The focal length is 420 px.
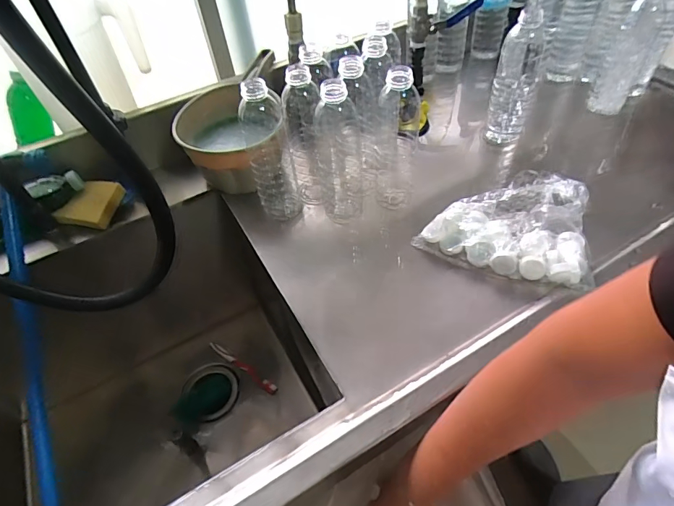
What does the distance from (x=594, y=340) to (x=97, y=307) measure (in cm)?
60.8

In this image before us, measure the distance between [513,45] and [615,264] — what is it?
339 mm

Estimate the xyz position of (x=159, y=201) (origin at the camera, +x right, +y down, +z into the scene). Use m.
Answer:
(-0.219, -0.064, 0.521)

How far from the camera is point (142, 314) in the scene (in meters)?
0.902

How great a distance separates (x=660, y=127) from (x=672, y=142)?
43mm

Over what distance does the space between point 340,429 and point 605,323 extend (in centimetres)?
27.0

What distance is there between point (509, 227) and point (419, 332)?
19.8 cm

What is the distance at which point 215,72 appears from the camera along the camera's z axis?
0.869 meters

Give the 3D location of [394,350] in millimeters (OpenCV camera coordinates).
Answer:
(68, 116, 504)

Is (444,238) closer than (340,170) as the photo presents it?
Yes

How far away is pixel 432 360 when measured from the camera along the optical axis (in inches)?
19.45

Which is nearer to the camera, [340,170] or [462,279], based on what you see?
[462,279]

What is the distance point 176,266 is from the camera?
85.9 centimetres

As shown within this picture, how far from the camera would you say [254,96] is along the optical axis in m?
0.528

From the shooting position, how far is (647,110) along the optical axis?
78.5 centimetres

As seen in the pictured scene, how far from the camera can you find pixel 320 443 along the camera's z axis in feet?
1.432

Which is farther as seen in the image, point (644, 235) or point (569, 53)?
point (569, 53)

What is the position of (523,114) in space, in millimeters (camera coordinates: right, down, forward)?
(310, -230, 703)

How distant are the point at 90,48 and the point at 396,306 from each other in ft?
2.047

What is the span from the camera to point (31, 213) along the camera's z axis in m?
0.639

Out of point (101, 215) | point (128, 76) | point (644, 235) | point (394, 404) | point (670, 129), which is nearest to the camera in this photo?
point (394, 404)

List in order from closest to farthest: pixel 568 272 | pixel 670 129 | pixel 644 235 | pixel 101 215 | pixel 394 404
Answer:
pixel 394 404
pixel 568 272
pixel 644 235
pixel 101 215
pixel 670 129

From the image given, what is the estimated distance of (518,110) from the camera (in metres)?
0.691
